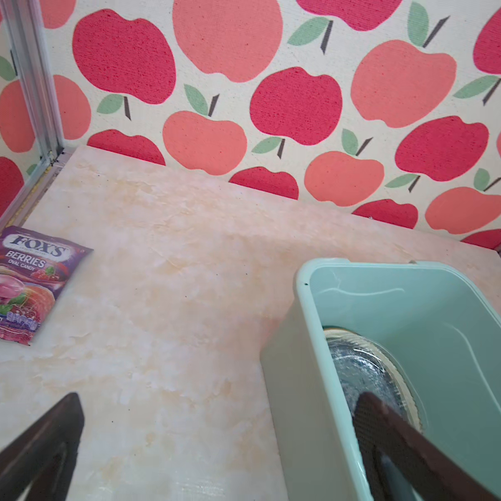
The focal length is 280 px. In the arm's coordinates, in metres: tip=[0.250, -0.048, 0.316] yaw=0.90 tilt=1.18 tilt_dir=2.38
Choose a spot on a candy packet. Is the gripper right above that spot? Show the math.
Candy packet: pixel (1, 301)
Spot straight below the gripper: (161, 474)
Error right in the picture ≈ -0.227 m
Error up in the picture ≈ 0.165 m
Picture right, in the arm's axes = (cos(yaw), sin(yaw)) = (cos(0.90), sin(0.90)) = (0.622, 0.783)
Picture up, in the arm's axes = (-sin(yaw), cos(yaw)) = (-0.783, 0.622)
Move = error right × picture right + error up × picture up = -0.227 × (0.622, 0.783) + 0.165 × (-0.783, 0.622) = (-0.270, -0.075) m
Goal = tip + move = (0.250, -0.048) + (-0.270, -0.075) = (-0.020, -0.123) m
Length of the move = √((-0.270)² + (-0.075)²) = 0.280 m
Lined up (within 0.02 m)? 0.280 ≥ 0.02, so no
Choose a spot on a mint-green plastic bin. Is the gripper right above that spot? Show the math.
Mint-green plastic bin: pixel (497, 420)
Spot straight below the gripper: (161, 474)
Error right in the picture ≈ 0.357 m
Error up in the picture ≈ 0.039 m
Picture right, in the arm's axes = (cos(yaw), sin(yaw)) = (cos(0.90), sin(0.90)) = (0.622, 0.783)
Picture up, in the arm's axes = (-sin(yaw), cos(yaw)) = (-0.783, 0.622)
Move = error right × picture right + error up × picture up = 0.357 × (0.622, 0.783) + 0.039 × (-0.783, 0.622) = (0.192, 0.304) m
Goal = tip + move = (0.250, -0.048) + (0.192, 0.304) = (0.442, 0.256) m
Length of the move = √(0.192² + 0.304²) = 0.360 m
Lined up (within 0.02 m)? 0.360 ≥ 0.02, so no
